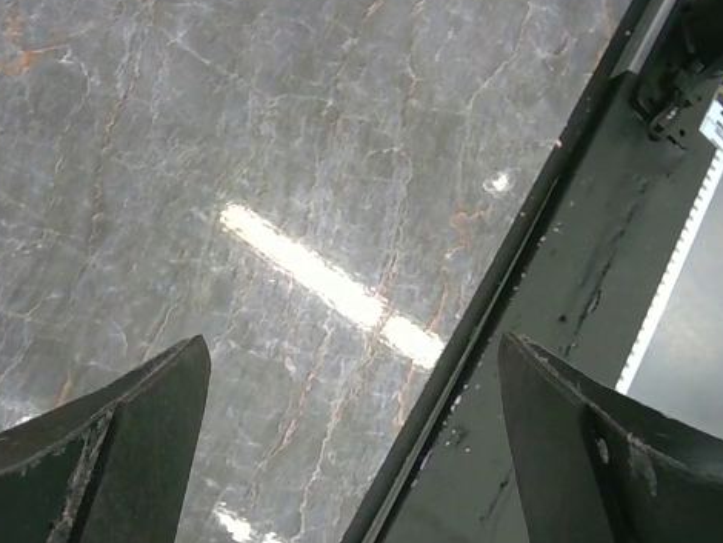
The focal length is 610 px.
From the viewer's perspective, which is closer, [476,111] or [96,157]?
[96,157]

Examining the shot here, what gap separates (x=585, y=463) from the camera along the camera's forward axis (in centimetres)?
9.1

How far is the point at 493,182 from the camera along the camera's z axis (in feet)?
1.400

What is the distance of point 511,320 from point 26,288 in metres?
0.302

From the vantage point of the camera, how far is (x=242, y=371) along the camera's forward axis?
1.138 feet

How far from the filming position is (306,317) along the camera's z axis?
0.365 m

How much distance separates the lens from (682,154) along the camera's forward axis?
1.638 ft

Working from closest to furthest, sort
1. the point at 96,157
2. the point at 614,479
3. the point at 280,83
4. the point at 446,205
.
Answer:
the point at 614,479 → the point at 96,157 → the point at 280,83 → the point at 446,205

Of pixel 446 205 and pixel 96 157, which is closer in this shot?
pixel 96 157

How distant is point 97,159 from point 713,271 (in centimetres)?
48.0

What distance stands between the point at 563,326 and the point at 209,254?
10.14 inches

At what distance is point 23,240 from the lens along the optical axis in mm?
307

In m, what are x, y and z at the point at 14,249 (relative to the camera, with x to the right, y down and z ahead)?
(-0.177, -0.011, 0.305)

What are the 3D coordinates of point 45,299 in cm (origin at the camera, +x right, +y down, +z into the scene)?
(-16.4, 1.4, 30.9)

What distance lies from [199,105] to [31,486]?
0.309 metres

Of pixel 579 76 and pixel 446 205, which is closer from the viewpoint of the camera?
pixel 446 205

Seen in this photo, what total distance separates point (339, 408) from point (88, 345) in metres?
0.148

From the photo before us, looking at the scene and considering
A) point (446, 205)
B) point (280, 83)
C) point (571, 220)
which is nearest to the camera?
point (280, 83)

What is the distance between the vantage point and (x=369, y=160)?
0.389 m

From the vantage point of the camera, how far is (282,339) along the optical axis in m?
0.358

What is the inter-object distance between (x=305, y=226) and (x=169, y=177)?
83mm

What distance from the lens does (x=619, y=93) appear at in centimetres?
48.1

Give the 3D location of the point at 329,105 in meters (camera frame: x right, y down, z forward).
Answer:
(-0.020, -0.105, 0.381)
